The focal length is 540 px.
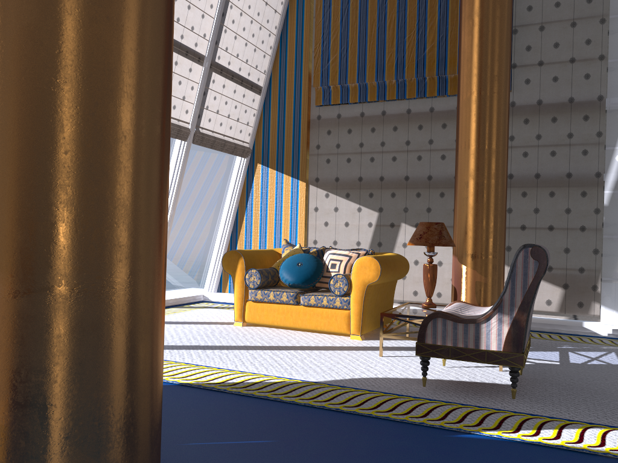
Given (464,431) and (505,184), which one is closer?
(464,431)

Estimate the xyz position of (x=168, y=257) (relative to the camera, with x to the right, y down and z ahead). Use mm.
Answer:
(-8828, 1195, 31125)

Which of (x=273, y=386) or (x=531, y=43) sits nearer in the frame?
(x=273, y=386)

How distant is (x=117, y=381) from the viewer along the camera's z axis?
118 cm

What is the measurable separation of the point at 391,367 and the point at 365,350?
617 millimetres

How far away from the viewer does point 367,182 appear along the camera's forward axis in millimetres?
7417

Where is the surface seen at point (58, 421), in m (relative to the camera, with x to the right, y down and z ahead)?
(-0.54, 0.38, 1.10)

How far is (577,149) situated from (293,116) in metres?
3.84

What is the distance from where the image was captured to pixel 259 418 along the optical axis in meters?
2.89

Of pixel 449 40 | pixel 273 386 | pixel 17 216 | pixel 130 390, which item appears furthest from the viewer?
pixel 449 40

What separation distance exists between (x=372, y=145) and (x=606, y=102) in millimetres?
2882

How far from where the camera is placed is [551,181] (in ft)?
21.2

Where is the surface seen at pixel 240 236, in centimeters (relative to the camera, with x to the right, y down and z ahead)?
(-122, -1, 819)

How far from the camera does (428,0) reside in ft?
22.8

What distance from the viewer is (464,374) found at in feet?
12.9

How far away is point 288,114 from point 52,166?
7.01 metres

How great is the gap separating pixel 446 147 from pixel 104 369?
637 centimetres

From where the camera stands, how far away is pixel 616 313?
605 centimetres

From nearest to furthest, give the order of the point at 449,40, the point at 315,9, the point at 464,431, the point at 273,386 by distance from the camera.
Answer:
the point at 464,431 < the point at 273,386 < the point at 449,40 < the point at 315,9

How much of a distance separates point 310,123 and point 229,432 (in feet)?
18.9

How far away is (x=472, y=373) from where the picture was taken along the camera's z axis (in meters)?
3.97

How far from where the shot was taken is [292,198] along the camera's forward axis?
7.85 metres

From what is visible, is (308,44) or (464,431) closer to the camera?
(464,431)
